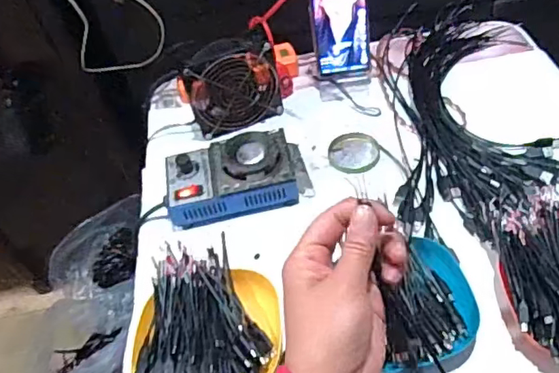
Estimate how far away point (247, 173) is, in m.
0.622
